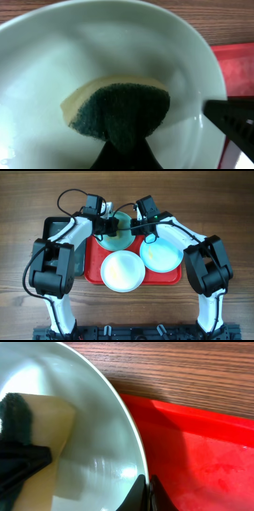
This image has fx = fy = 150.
Work out how far the gripper fingertips are from the sponge seen at <41, 431>. I need it in inches. No need to be exact. Digits only.
3
